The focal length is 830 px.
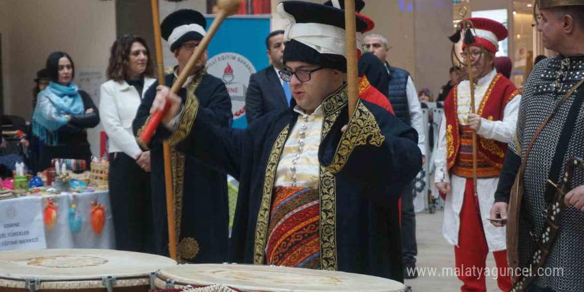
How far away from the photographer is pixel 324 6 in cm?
302

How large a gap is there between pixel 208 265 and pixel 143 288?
232mm

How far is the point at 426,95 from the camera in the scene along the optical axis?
13.5 m

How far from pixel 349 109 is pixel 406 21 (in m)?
11.1

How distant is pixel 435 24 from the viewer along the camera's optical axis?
13.9 m

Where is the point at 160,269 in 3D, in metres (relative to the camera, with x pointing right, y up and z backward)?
(-0.43, -0.40, -2.70)

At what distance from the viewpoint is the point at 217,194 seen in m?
5.11

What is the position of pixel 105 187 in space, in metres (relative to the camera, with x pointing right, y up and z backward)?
(-1.40, -0.31, -6.21)

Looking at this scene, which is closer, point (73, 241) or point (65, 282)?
point (65, 282)

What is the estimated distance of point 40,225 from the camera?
18.6ft

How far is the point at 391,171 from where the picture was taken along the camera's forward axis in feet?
9.09

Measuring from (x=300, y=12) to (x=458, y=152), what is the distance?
2.71 meters

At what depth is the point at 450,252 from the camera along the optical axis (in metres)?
8.02

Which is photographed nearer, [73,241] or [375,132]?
[375,132]

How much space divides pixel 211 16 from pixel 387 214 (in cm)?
458

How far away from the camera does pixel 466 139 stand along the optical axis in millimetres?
5457

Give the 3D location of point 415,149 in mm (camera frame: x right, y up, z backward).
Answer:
(433, -13, -2902)

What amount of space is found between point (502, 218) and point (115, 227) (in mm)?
3210

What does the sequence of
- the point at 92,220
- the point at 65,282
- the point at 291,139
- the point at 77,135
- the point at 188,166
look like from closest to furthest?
the point at 65,282 → the point at 291,139 → the point at 188,166 → the point at 92,220 → the point at 77,135

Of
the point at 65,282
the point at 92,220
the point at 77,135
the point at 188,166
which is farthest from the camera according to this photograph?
the point at 77,135

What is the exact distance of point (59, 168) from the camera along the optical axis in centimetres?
625

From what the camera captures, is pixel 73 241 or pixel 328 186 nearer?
pixel 328 186

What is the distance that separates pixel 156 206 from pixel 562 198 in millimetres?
2691
